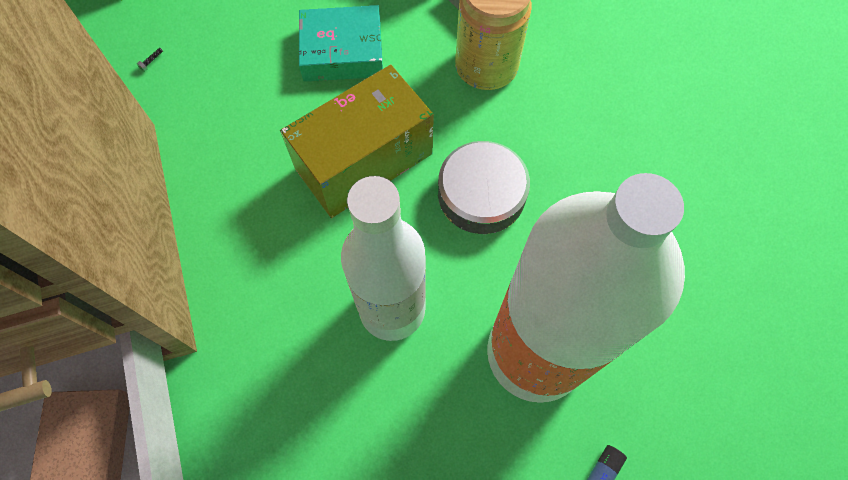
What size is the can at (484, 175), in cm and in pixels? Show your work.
Actual size ≈ 8.7 cm
Edges: (484, 141), (484, 233)
Apparent size = 233 - 141 = 92 px
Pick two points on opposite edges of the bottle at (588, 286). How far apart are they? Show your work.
Actual size ≈ 8.4 cm
Edges: (538, 219), (632, 345)
Apparent size = sqrt((632 - 538)^2 + (345 - 219)^2) = 157 px
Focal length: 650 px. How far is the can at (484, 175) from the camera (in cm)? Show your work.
Depth = focal length * actual size / apparent size = 650 * 8.7 / 92 = 61.5 cm
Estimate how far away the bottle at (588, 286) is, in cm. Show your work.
Depth = focal length * actual size / apparent size = 650 * 8.4 / 157 = 34.8 cm
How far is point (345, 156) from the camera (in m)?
0.565
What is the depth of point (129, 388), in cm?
48.6
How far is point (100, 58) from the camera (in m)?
0.546
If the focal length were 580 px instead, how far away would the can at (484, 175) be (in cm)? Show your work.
Depth = focal length * actual size / apparent size = 580 * 8.7 / 92 = 54.8 cm
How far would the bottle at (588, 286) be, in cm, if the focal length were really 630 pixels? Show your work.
Depth = focal length * actual size / apparent size = 630 * 8.4 / 157 = 33.7 cm
